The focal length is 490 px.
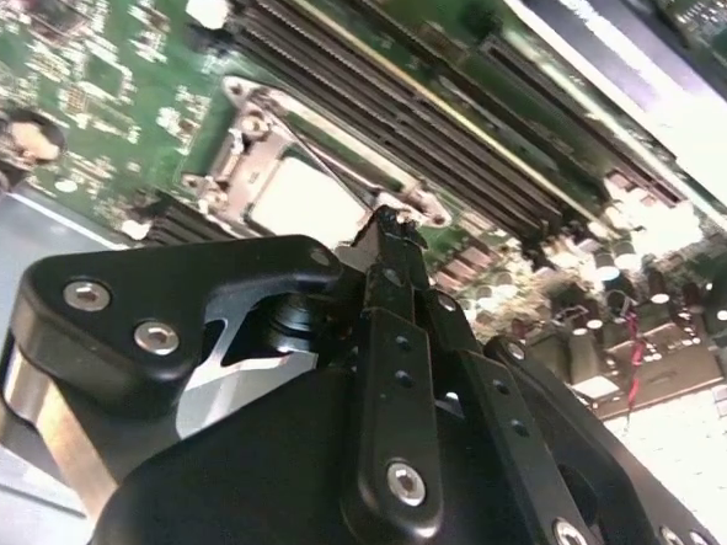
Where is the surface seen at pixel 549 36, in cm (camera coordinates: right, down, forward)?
(3.1, -3.9, 8.0)

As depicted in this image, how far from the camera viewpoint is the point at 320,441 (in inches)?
2.79

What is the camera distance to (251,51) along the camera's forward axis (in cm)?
16.0

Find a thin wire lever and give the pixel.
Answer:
[332,172]

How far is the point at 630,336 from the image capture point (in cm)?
21.5

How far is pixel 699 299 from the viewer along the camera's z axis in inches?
7.84

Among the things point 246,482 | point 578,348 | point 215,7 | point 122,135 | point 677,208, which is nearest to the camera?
point 246,482

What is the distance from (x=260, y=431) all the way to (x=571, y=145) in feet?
0.488

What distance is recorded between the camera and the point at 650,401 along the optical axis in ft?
0.688

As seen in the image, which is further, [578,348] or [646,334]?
[578,348]

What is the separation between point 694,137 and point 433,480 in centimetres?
7.6

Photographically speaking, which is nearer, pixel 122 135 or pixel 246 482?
pixel 246 482

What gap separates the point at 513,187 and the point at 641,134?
0.090 m

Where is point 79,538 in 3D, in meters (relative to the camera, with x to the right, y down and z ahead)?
(-0.109, 0.102, 0.183)

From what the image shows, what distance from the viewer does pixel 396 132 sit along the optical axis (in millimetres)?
176

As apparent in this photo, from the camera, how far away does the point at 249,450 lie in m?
0.064

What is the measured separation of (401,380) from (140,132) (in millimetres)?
171

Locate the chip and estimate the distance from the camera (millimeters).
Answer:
(303, 202), 200 millimeters

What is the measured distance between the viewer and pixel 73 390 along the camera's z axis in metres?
0.068
